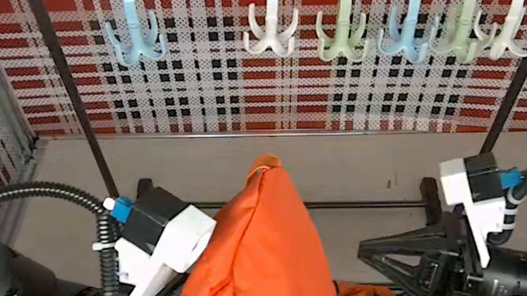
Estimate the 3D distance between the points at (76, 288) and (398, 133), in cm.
99.1
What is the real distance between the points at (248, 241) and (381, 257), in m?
0.209
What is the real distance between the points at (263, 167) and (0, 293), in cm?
18.0
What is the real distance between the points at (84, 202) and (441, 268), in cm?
30.7
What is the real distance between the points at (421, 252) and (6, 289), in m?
0.333
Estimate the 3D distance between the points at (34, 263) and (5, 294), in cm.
3.9
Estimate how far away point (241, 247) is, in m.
0.367
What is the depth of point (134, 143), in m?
1.280
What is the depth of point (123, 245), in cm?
35.0
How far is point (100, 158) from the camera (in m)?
0.863
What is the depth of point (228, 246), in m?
0.363
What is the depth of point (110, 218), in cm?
36.1
